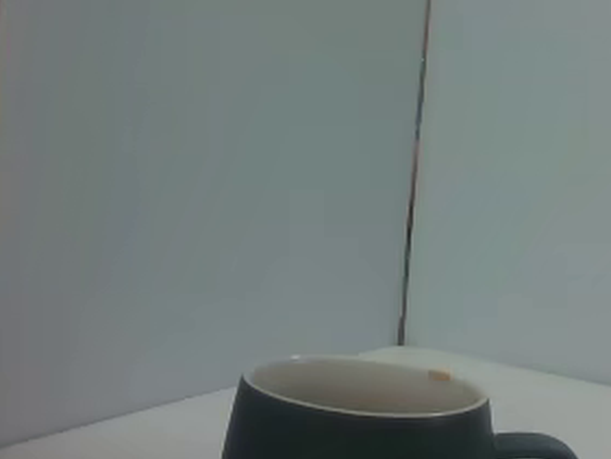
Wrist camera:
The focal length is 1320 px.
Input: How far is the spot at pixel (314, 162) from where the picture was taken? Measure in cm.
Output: Roughly 83 centimetres.
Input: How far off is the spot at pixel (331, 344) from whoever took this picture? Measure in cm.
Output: That's 88 centimetres.
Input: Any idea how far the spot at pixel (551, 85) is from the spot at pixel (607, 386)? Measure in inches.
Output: 8 inches or so.
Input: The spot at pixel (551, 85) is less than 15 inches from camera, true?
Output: No.
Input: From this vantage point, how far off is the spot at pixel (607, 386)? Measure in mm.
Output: Close to 875 millimetres.
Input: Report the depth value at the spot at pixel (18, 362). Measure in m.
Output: The spot at pixel (18, 362) sits about 0.64 metres away.
